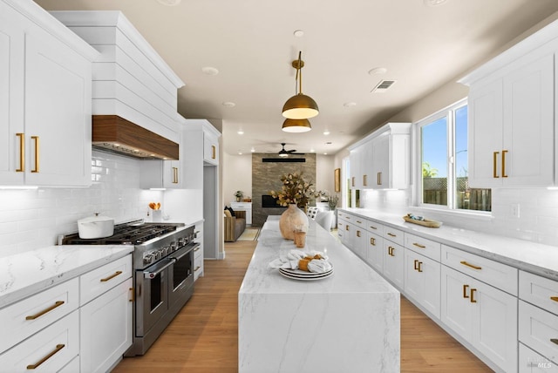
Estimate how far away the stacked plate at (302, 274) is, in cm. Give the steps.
Endpoints: (278, 272), (333, 271)
True span ≈ 27.7 cm
Span in pixels = sqrt((333 - 278)^2 + (272 - 271)^2) = 55 px
Focal length ≈ 270 px
Depth = focal length * true span / span in pixels = 270 * 27.7 / 55 = 136.0 cm
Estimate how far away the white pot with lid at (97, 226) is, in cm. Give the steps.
Endpoints: (77, 225), (114, 225)
True span ≈ 30.9 cm
Span in pixels = 114 - 77 = 37 px
Depth = focal length * true span / span in pixels = 270 * 30.9 / 37 = 225.5 cm
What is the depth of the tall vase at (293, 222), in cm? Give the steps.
Endpoints: (292, 203), (292, 240)
True span ≈ 32.4 cm
Span in pixels = 240 - 203 = 37 px
Depth = focal length * true span / span in pixels = 270 * 32.4 / 37 = 236.4 cm
